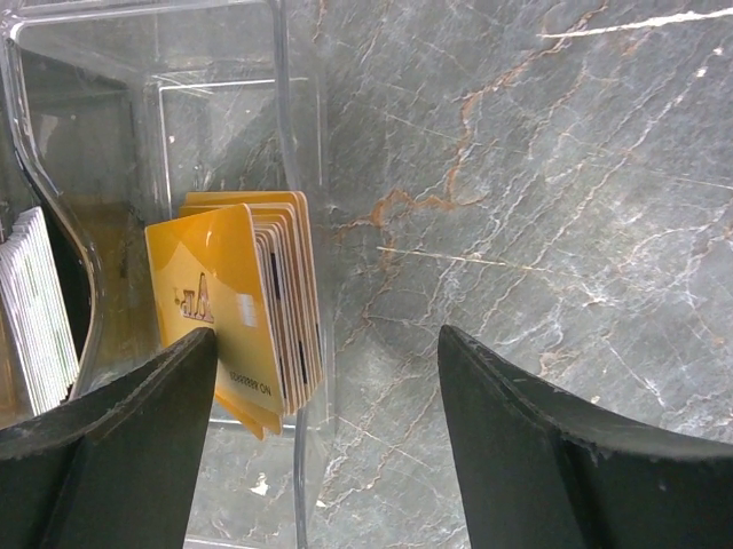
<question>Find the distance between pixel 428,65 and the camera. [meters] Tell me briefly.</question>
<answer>In this image, the depth of pixel 428,65 is roughly 0.173 m.</answer>
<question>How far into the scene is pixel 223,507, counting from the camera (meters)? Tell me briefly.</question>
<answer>Relative to the camera, pixel 223,507 sits at a depth of 0.224 m.</answer>
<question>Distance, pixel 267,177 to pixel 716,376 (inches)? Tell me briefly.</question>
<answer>The distance of pixel 267,177 from pixel 716,376 is about 6.9 in.</answer>
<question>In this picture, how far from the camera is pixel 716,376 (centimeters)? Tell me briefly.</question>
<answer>In this image, the depth of pixel 716,376 is roughly 18.0 cm.</answer>
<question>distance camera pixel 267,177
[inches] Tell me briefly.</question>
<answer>Pixel 267,177 sits 7.4 in from the camera.</answer>
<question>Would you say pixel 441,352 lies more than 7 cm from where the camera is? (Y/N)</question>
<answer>Y</answer>
